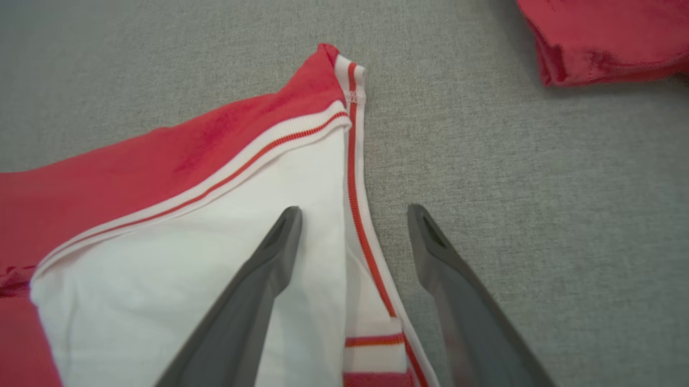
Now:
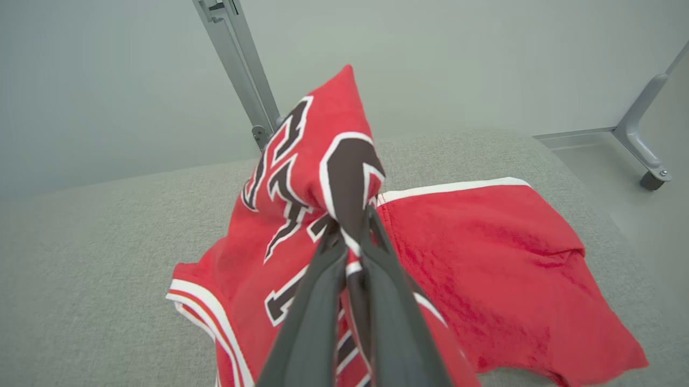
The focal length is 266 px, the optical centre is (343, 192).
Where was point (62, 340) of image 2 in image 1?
[71, 93]
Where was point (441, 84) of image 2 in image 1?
out of view
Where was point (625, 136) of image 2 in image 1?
out of view
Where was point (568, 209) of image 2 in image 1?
out of view
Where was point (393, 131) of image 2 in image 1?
out of view
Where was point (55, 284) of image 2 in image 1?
[60, 50]
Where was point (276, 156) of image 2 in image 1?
moved
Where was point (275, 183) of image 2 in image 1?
moved
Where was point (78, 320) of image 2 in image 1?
[88, 73]
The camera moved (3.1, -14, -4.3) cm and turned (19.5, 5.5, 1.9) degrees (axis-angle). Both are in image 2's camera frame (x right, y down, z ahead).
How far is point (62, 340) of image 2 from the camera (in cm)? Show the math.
In image 1: (71, 93)
Lens distortion: too large to triangulate
Estimated depth ≈ 22.9 cm
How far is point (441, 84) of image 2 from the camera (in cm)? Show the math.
In image 1: out of view, so can't triangulate
Estimated depth ≈ 61.1 cm
